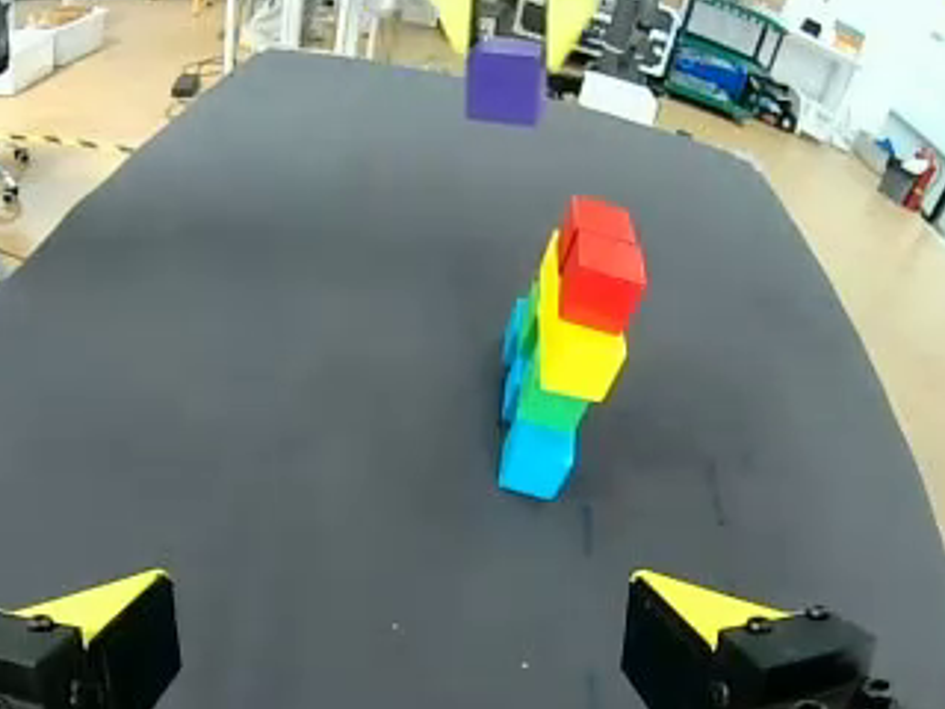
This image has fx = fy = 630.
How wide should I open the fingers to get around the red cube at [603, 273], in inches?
~1.4 in.
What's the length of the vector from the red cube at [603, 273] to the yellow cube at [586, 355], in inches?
~1.5 in.
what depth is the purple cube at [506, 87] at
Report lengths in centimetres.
~23.4 cm.
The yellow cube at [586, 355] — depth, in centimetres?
~26.3 cm.
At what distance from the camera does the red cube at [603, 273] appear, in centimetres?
~24.8 cm.
